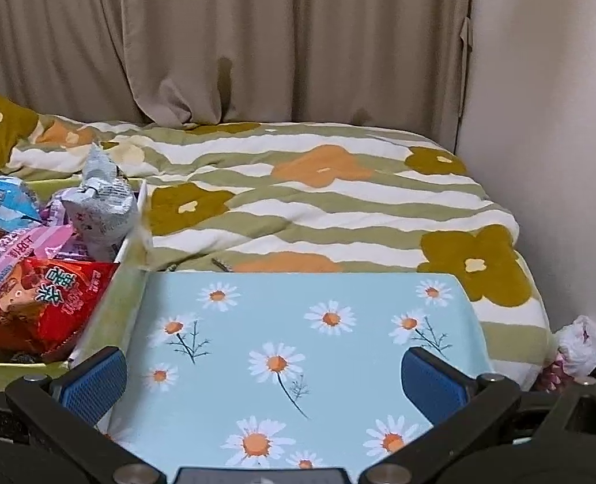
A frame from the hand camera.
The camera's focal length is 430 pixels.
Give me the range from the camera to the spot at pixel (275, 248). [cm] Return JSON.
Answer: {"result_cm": 93}
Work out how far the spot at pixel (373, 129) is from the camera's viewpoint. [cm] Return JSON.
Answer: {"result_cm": 152}
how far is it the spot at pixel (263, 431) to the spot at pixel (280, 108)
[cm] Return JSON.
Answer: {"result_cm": 137}
